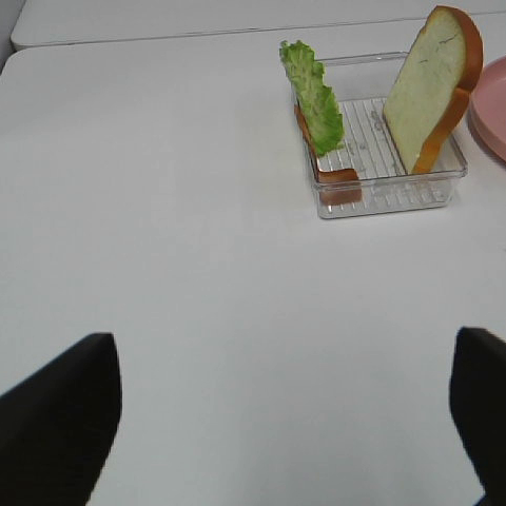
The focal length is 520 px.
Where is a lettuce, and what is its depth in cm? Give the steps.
Location: (319, 108)
Endpoints: (294, 43), (334, 148)
Span in the image = √((334 - 294)² + (148 - 43)²) = 112 px
Real span ≈ 11.1 cm
Distance = focal length × real span / span in the image = 520 × 11.1 / 112 = 51.5 cm
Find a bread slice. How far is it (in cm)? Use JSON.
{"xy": [427, 102], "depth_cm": 47.1}
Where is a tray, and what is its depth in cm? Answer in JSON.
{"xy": [377, 187], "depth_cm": 44.6}
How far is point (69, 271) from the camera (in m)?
0.440
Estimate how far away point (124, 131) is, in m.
0.561
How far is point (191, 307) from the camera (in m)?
0.416
